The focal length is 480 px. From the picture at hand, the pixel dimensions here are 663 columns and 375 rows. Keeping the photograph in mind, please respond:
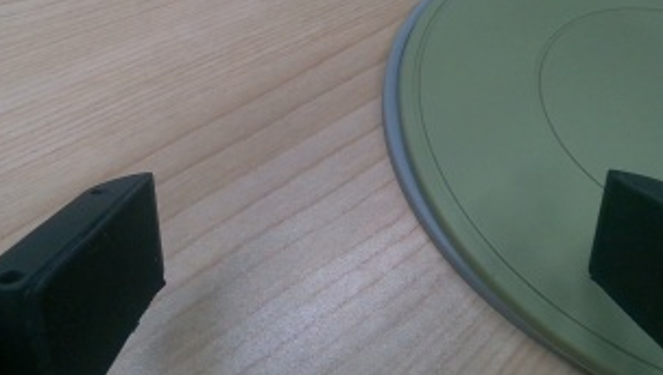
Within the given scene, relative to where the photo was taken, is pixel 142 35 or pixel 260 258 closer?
pixel 260 258

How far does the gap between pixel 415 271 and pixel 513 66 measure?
70mm

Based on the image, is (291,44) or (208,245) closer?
(208,245)

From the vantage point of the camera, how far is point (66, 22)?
159 mm

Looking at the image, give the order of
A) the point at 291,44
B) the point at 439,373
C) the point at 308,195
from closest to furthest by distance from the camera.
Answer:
the point at 439,373 < the point at 308,195 < the point at 291,44

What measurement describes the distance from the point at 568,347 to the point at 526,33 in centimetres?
9.4

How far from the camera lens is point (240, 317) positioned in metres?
0.113

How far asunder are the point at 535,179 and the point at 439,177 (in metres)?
0.025

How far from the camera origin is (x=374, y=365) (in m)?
0.109

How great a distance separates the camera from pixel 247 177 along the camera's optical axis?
13.1 cm

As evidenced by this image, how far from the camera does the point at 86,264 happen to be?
0.212ft

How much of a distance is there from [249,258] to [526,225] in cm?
6.9

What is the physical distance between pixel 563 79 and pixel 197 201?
0.366ft

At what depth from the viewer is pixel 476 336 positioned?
0.370 feet

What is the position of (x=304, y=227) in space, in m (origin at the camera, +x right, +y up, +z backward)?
(-0.007, -0.010, -0.125)

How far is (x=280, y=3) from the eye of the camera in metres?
0.166

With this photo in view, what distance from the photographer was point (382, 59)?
0.507 feet

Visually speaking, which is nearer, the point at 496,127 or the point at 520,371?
the point at 520,371

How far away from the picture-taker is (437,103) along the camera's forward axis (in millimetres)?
133

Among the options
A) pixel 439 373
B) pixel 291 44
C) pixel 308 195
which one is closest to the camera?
pixel 439 373

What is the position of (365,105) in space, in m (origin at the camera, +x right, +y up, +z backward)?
(0.010, 0.025, -0.145)

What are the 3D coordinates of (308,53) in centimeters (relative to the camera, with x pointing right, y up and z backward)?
(-0.8, 4.4, -15.5)
